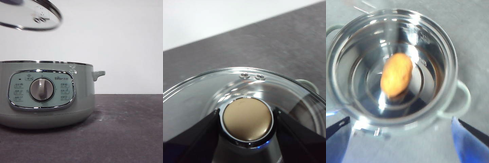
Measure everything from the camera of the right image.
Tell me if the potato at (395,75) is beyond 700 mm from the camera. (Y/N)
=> N
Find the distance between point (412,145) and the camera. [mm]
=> Approximately 406 mm
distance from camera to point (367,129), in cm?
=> Approximately 30.9 cm
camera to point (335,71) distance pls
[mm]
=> Approximately 335 mm
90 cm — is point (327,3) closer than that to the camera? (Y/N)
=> Y
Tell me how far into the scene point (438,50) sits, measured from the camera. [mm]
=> Approximately 346 mm
